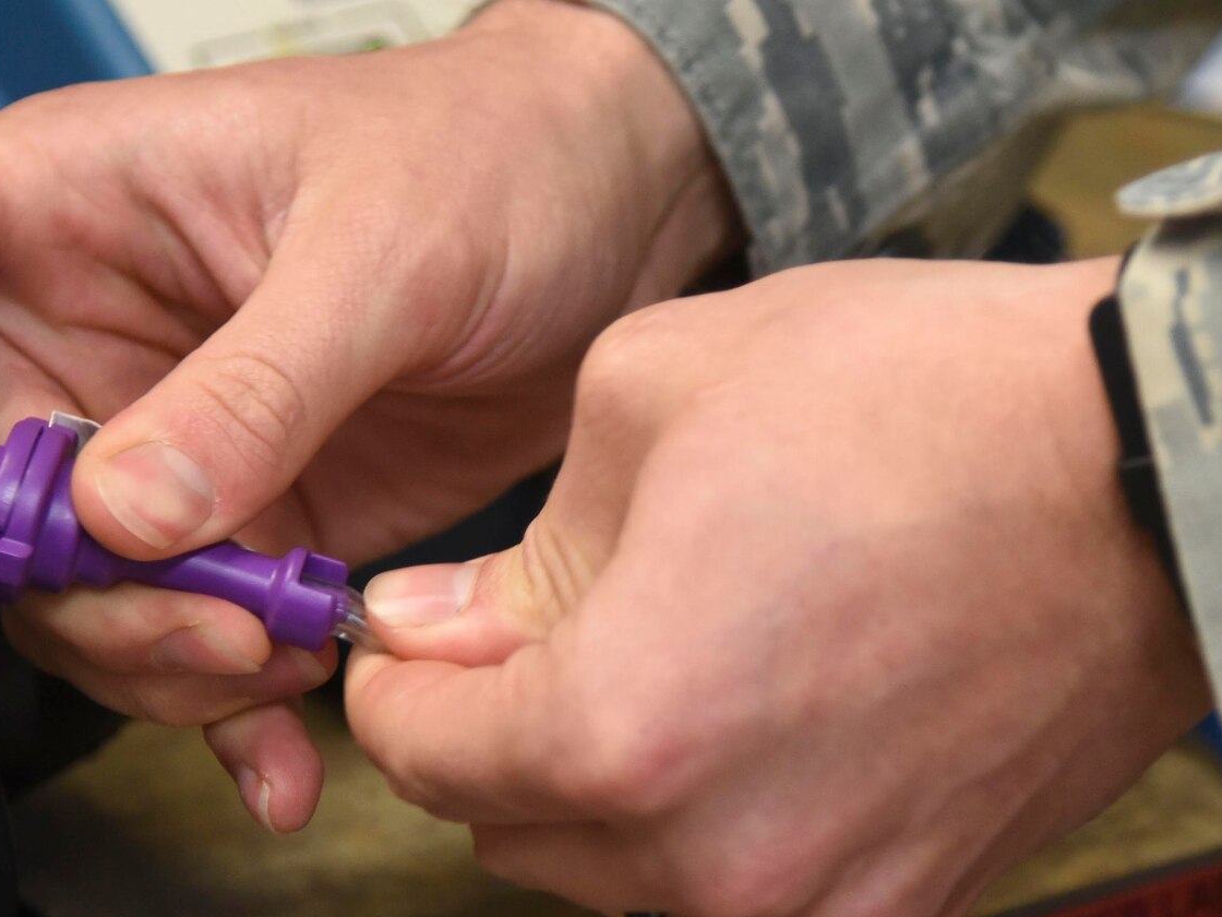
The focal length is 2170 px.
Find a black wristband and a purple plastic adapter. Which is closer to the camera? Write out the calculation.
Black wristband: at (1133, 435), depth ≈ 30.3 cm
Purple plastic adapter: at (48, 539), depth ≈ 34.9 cm
Compare the depths: 30.3 < 34.9
Answer: black wristband
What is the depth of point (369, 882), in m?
0.454
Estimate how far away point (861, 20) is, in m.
0.468
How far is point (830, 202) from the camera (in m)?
0.479
